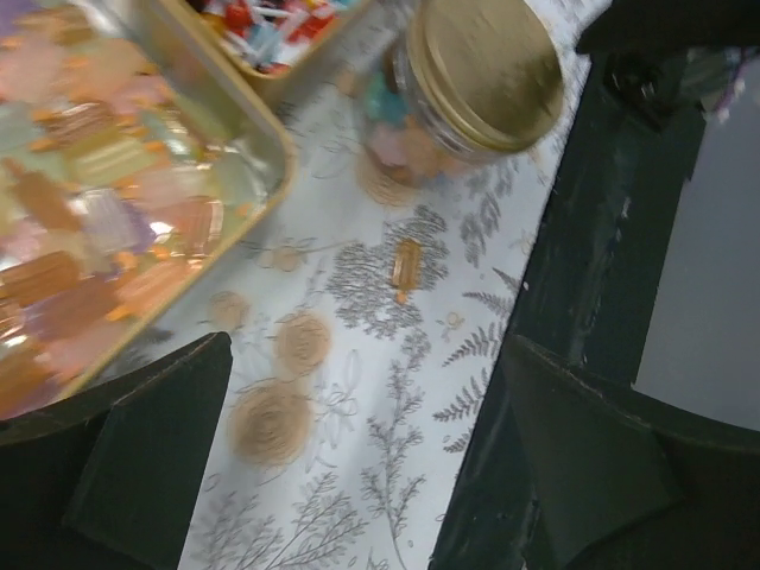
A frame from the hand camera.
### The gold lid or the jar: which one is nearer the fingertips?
the jar

